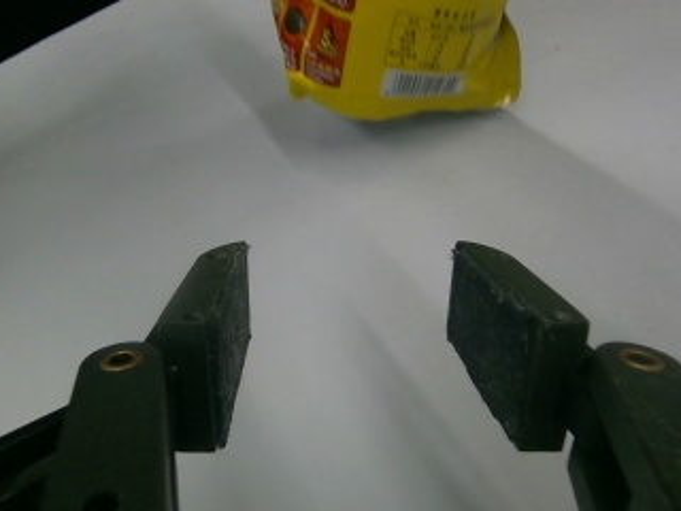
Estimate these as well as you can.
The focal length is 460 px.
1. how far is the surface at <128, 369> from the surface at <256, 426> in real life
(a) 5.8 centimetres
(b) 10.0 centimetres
(b)
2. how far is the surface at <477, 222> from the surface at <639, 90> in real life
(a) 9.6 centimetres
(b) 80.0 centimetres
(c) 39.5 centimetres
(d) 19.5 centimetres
(a)
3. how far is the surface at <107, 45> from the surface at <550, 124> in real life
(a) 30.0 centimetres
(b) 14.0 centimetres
(a)
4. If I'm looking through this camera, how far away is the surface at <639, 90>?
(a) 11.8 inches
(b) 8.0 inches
(b)
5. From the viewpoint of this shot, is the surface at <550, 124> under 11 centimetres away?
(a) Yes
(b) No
(b)
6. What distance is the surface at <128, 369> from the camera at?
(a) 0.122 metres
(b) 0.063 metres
(b)
